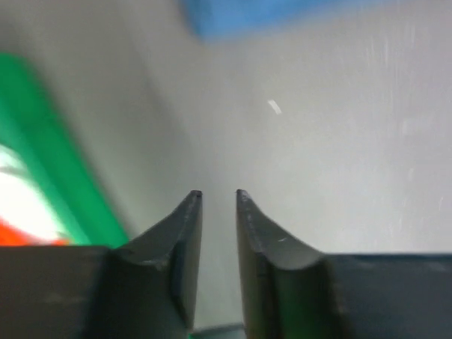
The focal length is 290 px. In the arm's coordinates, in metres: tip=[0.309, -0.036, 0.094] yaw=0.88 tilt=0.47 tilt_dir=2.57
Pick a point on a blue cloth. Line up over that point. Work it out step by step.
Blue cloth: pixel (221, 7)
Going straight down, the gripper lands at: (225, 143)
Offset right in the picture ≈ -0.003 m
Offset up in the picture ≈ 0.092 m
Picture right, in the arm's axes = (cos(yaw), sin(yaw)) = (cos(0.88), sin(0.88)) = (0.637, 0.771)
Picture up, in the arm's axes = (-sin(yaw), cos(yaw)) = (-0.771, 0.637)
Move = offset right · picture right + offset up · picture up = -0.003 · (0.637, 0.771) + 0.092 · (-0.771, 0.637) = (-0.073, 0.056) m
New position = tip + move = (0.309, -0.036) + (-0.073, 0.056) = (0.236, 0.020) m
Length of the move = √((-0.073)² + 0.056²) = 0.092 m
Lined up before moving (within 0.02 m)? 0.092 ≥ 0.02, so no
